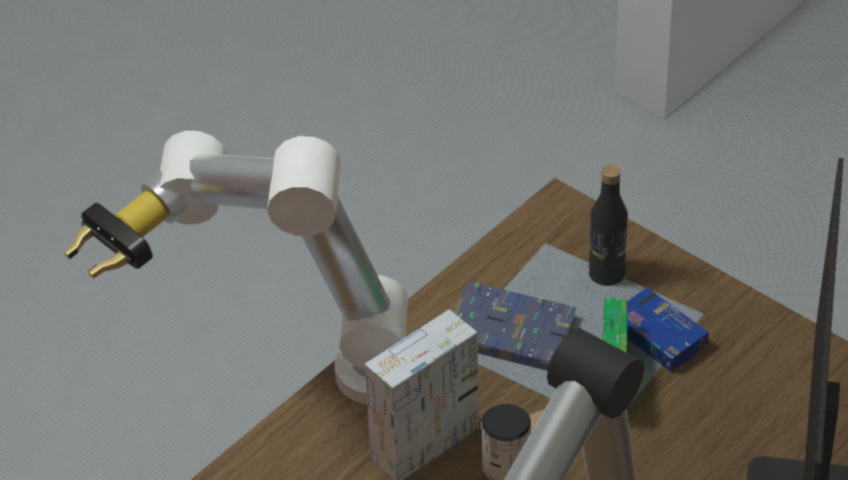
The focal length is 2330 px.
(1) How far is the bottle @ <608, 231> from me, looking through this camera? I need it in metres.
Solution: The bottle @ <608, 231> has a depth from the camera of 3.75 m.
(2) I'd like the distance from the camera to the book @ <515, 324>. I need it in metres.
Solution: Judging by eye, the book @ <515, 324> is 3.75 m from the camera.
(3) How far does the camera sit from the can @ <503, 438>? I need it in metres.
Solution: From the lens, the can @ <503, 438> is about 3.46 m away.
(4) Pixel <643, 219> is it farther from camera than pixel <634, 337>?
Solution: yep
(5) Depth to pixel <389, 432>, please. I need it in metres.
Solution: The range from the camera to pixel <389, 432> is 3.48 m.
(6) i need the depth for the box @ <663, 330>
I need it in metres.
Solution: From where the picture was taken, the box @ <663, 330> is about 3.72 m away.
